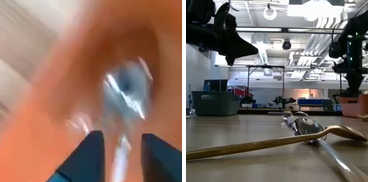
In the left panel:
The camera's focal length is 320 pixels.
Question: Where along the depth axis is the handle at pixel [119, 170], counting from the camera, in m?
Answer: 0.215 m.

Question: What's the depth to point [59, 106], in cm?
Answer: 20.4 cm.

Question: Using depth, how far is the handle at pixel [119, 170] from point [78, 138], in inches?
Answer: 1.4 in.

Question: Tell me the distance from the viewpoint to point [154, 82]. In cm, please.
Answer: 20.4 cm.

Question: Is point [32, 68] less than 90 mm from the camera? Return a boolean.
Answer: False

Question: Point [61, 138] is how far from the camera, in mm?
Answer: 208 mm.

